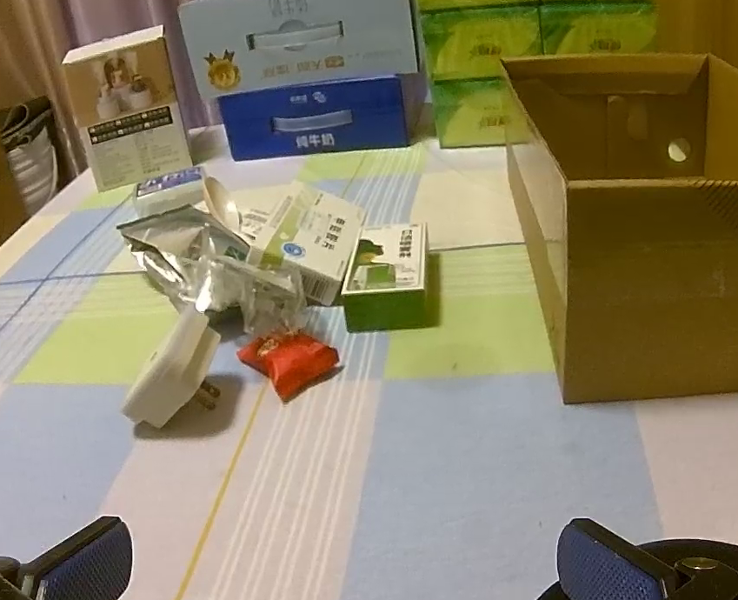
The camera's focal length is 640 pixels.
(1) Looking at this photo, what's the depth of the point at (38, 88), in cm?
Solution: The point at (38, 88) sits about 178.2 cm away.
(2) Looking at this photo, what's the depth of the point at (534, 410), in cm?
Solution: The point at (534, 410) sits about 35.8 cm away.
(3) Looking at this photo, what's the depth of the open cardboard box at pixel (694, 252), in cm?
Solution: The open cardboard box at pixel (694, 252) sits about 30.0 cm away.
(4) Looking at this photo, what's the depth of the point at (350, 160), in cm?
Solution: The point at (350, 160) sits about 76.8 cm away.
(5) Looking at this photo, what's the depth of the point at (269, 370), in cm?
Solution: The point at (269, 370) sits about 40.6 cm away.
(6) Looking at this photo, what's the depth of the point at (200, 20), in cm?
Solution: The point at (200, 20) sits about 72.3 cm away.
